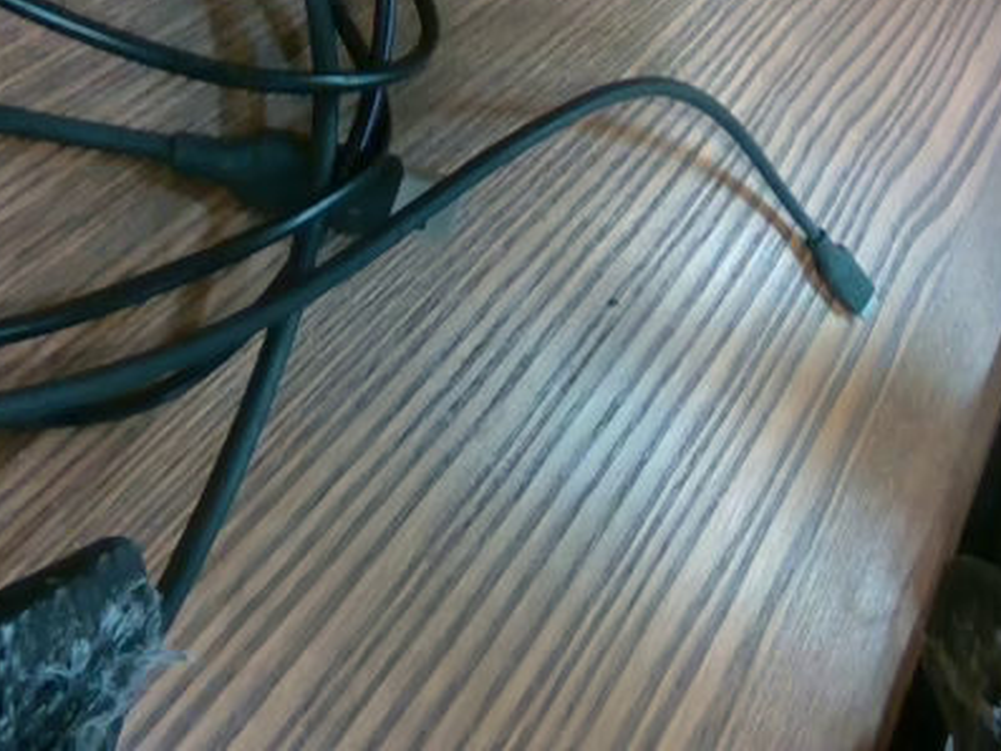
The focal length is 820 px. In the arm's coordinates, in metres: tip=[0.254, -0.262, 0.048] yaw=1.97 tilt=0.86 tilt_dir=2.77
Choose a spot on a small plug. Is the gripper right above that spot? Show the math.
Small plug: at (843, 275)
Spot straight below the gripper: (316, 518)
Offset right in the picture ≈ 0.174 m
Offset up in the picture ≈ 0.061 m
Picture right, in the arm's axes = (cos(yaw), sin(yaw)) = (cos(1.97), sin(1.97)) = (-0.389, 0.921)
Picture up, in the arm's axes = (-sin(yaw), cos(yaw)) = (-0.921, -0.389)
Move = offset right × picture right + offset up × picture up = 0.174 × (-0.389, 0.921) + 0.061 × (-0.921, -0.389) = (-0.124, 0.137) m
Target = tip + move = (0.254, -0.262) + (-0.124, 0.137) = (0.130, -0.125) m
Distance to move = √((-0.124)² + 0.137²) = 0.185 m
Lined up (within 0.02 m)? 0.185 ≥ 0.02, so no
